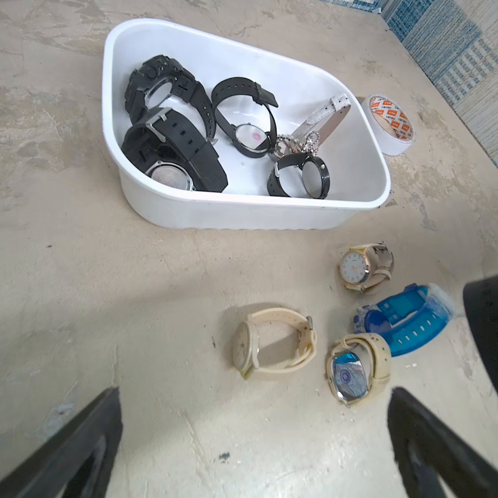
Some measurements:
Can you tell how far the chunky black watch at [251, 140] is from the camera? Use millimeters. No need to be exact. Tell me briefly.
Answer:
The camera is 294 millimetres from the chunky black watch at [251, 140].
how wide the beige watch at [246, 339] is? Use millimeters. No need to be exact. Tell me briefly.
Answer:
Approximately 62 millimetres.
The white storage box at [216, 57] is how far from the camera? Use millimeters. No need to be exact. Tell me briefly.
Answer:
It's 259 millimetres away.
